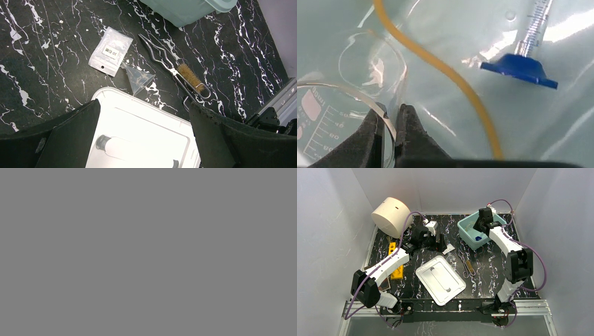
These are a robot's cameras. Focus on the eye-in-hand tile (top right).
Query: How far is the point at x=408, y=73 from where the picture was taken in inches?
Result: 12.0 inches
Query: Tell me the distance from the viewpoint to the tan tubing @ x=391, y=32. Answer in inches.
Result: 11.8 inches
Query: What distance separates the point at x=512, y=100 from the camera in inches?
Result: 11.3 inches
